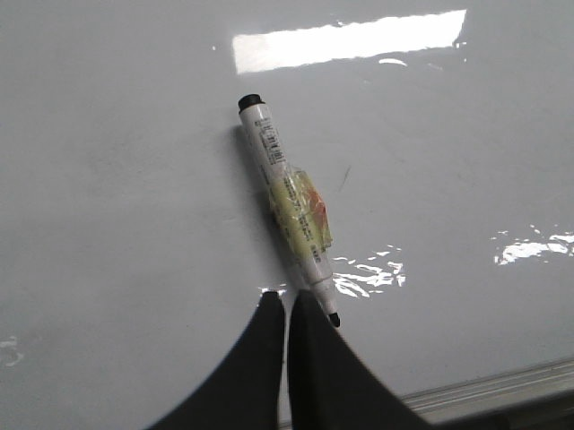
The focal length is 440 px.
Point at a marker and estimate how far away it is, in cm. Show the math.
Pixel: (298, 206)
Opposite edges: (245, 96), (335, 287)
Size in pixels = √((335 − 245)² + (287 − 96)²) = 211 px
True size ≈ 11.4 cm
Distance from the camera = focal length × true size / size in pixels = 440 × 11.4 / 211 = 23.8 cm
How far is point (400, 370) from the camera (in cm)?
25.2
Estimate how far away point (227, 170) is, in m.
0.254
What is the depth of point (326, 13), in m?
0.277
